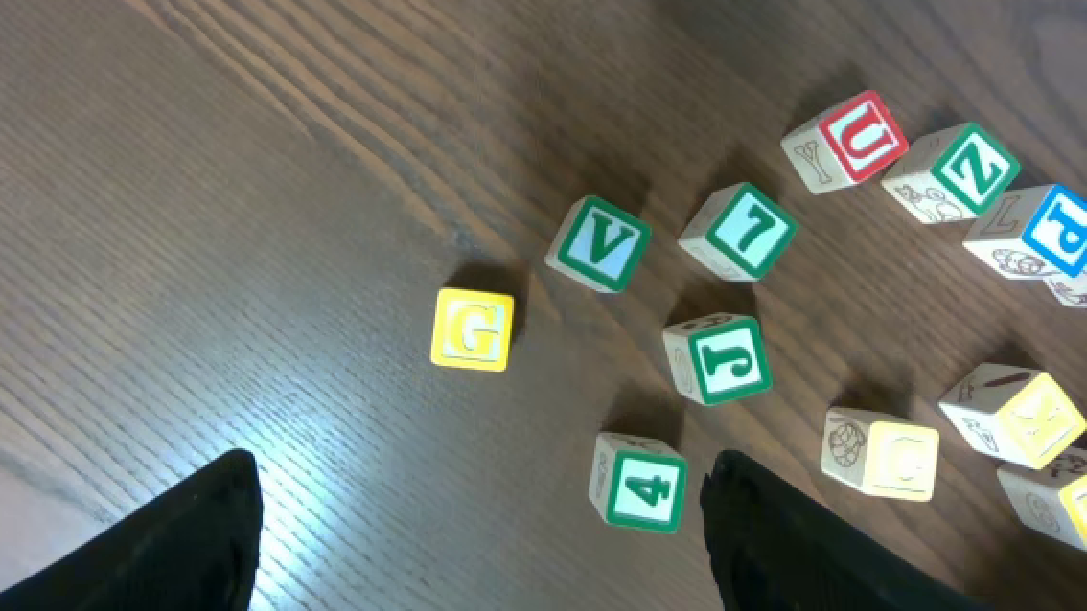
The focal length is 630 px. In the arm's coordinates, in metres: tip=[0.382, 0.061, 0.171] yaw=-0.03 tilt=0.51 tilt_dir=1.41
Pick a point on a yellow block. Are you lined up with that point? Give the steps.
Yellow block: pixel (901, 449)
Spot straight below the gripper: (445, 364)
Offset right in the picture ≈ 0.186 m
Offset up in the picture ≈ -0.029 m
Picture right, in the arm's axes = (cos(yaw), sin(yaw)) = (cos(-0.03), sin(-0.03)) = (1.000, -0.030)
Picture up, in the arm's axes = (-sin(yaw), cos(yaw)) = (0.030, 1.000)
Move = offset right × picture right + offset up × picture up = 0.186 × (1.000, -0.030) + (-0.029) × (0.030, 1.000) = (0.185, -0.035) m
Goal = tip + move = (0.382, 0.061) + (0.185, -0.035) = (0.567, 0.026) m
Distance to move = √(0.185² + (-0.035)²) = 0.188 m
Lined up (within 0.02 m)? 0.188 ≥ 0.02, so no
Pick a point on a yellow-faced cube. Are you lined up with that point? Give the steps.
Yellow-faced cube: pixel (470, 336)
Spot straight below the gripper: (445, 364)
Offset right in the picture ≈ 0.010 m
Offset up in the picture ≈ 0.014 m
Picture right, in the arm's axes = (cos(yaw), sin(yaw)) = (cos(-0.03), sin(-0.03)) = (1.000, -0.030)
Picture up, in the arm's axes = (-sin(yaw), cos(yaw)) = (0.030, 1.000)
Move = offset right × picture right + offset up × picture up = 0.010 × (1.000, -0.030) + 0.014 × (0.030, 1.000) = (0.010, 0.014) m
Goal = tip + move = (0.382, 0.061) + (0.010, 0.014) = (0.392, 0.075) m
Distance to move = √(0.010² + 0.014²) = 0.017 m
Lined up (within 0.02 m)? 0.017 < 0.02, so yes
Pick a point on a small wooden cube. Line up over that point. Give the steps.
Small wooden cube: pixel (637, 479)
Spot straight below the gripper: (445, 364)
Offset right in the picture ≈ 0.076 m
Offset up in the picture ≈ -0.042 m
Picture right, in the arm's axes = (cos(yaw), sin(yaw)) = (cos(-0.03), sin(-0.03)) = (1.000, -0.030)
Picture up, in the arm's axes = (-sin(yaw), cos(yaw)) = (0.030, 1.000)
Move = offset right × picture right + offset up × picture up = 0.076 × (1.000, -0.030) + (-0.042) × (0.030, 1.000) = (0.075, -0.044) m
Goal = tip + move = (0.382, 0.061) + (0.075, -0.044) = (0.457, 0.017) m
Distance to move = √(0.075² + (-0.044)²) = 0.087 m
Already lined up (within 0.02 m)? 0.087 ≥ 0.02, so no
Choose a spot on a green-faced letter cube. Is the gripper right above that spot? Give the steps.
Green-faced letter cube: pixel (714, 343)
Spot straight below the gripper: (445, 364)
Offset right in the picture ≈ 0.107 m
Offset up in the picture ≈ 0.012 m
Picture right, in the arm's axes = (cos(yaw), sin(yaw)) = (cos(-0.03), sin(-0.03)) = (1.000, -0.030)
Picture up, in the arm's axes = (-sin(yaw), cos(yaw)) = (0.030, 1.000)
Move = offset right × picture right + offset up × picture up = 0.107 × (1.000, -0.030) + 0.012 × (0.030, 1.000) = (0.107, 0.009) m
Goal = tip + move = (0.382, 0.061) + (0.107, 0.009) = (0.489, 0.070) m
Distance to move = √(0.107² + 0.009²) = 0.107 m
Lined up (within 0.02 m)? 0.107 ≥ 0.02, so no
